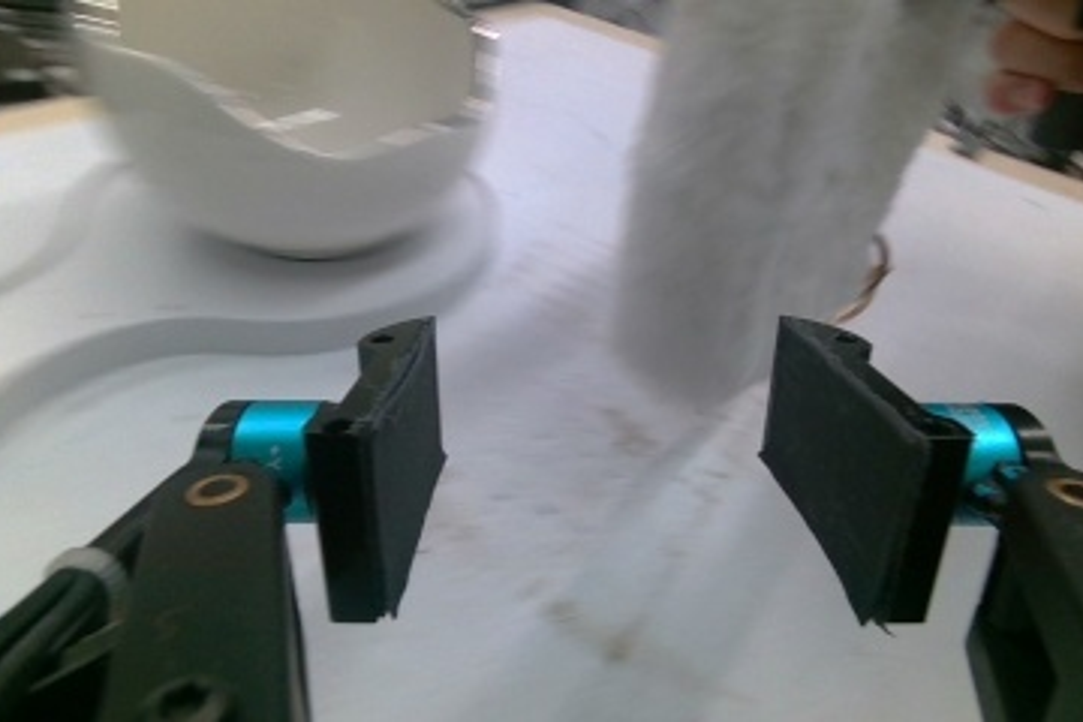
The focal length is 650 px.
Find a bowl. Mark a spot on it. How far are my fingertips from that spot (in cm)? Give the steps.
Where the fingertips would meet: pixel (607, 398), depth ~ 11.2 cm
Bowl: pixel (296, 109), depth ~ 28.4 cm
Forward = object depth - fingertip depth = 28.4 - 11.2 = 17.2 cm
Right of the fingertips ~ -12.0 cm
Down from the fingertips ~ -11.6 cm
Total distance = sqrt(forward**2 + right**2 + down**2) = sqrt(17.2**2 + (-12.0)**2 + (-11.6)**2) = 24.0 cm
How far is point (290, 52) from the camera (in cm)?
27.2
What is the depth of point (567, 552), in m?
0.184
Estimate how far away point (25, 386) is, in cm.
18.9
